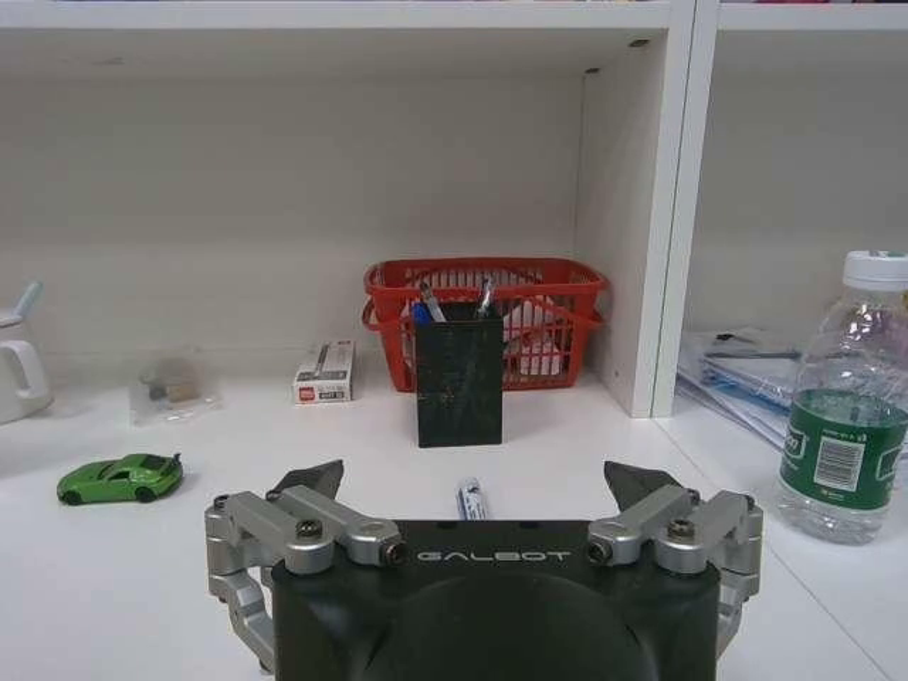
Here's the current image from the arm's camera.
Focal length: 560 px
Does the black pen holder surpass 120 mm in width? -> No.
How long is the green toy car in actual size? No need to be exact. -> I'd say 84 mm.
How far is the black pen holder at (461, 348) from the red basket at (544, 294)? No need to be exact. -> Estimated: 136 mm.
